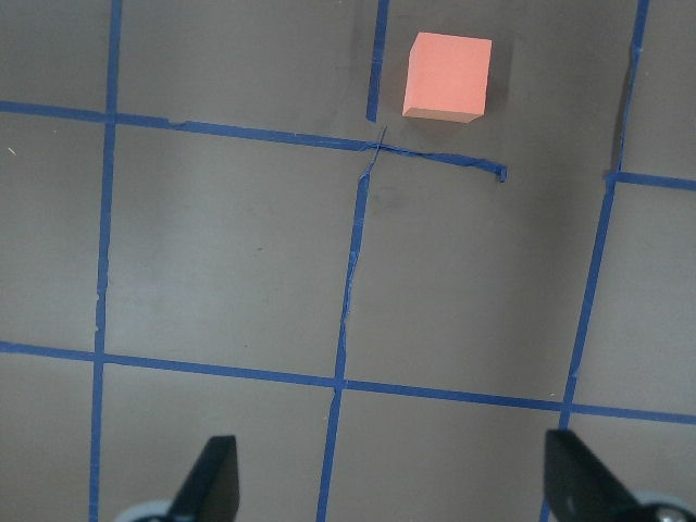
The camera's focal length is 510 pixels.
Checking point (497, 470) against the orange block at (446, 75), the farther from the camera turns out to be point (497, 470).
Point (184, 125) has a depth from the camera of 47.7 centimeters.
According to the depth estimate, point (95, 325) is 50.7 centimeters from the camera.
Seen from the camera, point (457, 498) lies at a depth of 53.8 centimeters.
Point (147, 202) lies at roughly 48.8 centimeters from the camera.
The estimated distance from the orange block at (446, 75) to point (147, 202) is 30.0 centimeters.
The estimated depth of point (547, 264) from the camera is 49.8 centimeters.
